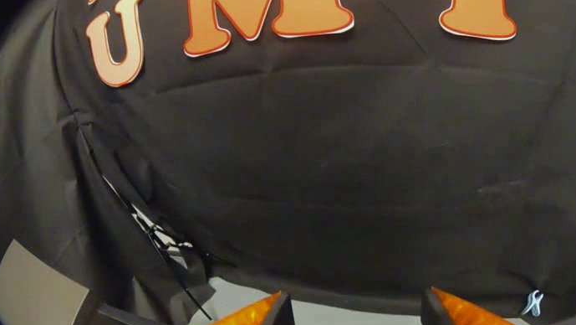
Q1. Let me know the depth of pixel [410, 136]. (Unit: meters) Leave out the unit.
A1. 0.516

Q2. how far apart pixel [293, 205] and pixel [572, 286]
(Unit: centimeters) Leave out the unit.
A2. 107.2

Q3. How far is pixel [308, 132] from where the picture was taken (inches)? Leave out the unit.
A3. 23.4

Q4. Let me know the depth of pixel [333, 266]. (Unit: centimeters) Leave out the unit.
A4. 87.1

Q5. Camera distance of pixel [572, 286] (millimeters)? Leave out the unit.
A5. 464

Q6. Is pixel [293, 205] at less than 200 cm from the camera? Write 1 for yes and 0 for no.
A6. 1

